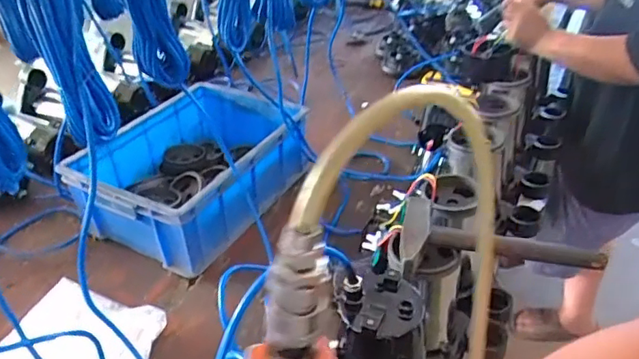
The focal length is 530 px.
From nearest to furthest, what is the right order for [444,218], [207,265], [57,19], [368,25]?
[57,19] < [444,218] < [207,265] < [368,25]

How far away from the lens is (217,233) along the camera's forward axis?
3.005 ft

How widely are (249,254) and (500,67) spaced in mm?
645

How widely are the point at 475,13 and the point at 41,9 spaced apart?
5.465ft

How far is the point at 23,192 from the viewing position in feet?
3.715

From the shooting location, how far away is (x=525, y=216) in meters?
0.976

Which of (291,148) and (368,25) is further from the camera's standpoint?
(368,25)

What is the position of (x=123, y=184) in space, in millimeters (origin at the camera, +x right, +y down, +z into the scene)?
(-393, 10, 1058)

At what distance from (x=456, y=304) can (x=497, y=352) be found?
0.287ft

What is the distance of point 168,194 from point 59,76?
0.468 m

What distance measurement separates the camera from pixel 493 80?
1098mm

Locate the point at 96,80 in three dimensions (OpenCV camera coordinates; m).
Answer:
(-0.247, -0.110, 0.585)

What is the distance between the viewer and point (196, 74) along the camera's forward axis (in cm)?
165.3

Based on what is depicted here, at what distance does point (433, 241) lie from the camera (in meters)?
0.669

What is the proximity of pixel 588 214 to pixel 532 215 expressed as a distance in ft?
1.225

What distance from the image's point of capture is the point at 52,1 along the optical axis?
1.717 ft

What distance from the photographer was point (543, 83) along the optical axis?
151.8cm

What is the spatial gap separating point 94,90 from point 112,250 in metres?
0.482

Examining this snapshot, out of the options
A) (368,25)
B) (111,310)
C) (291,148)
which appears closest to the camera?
(111,310)

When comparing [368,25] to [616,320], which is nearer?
[368,25]

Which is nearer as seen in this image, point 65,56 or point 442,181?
point 65,56

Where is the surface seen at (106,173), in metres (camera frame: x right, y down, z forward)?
(-0.411, -0.012, 1.016)

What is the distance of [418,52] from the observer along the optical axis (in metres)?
1.544
